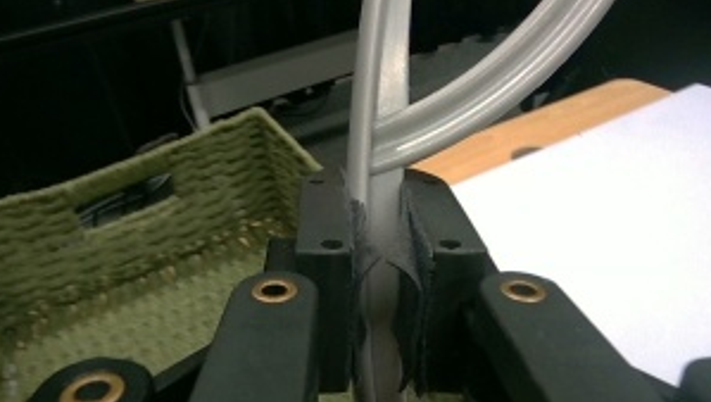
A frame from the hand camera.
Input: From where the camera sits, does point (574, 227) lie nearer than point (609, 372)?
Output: No.
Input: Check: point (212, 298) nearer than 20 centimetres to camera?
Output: No.
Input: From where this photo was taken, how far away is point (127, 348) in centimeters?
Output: 37.3 centimetres.
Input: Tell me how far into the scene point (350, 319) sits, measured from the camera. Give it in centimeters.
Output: 8.5 centimetres.
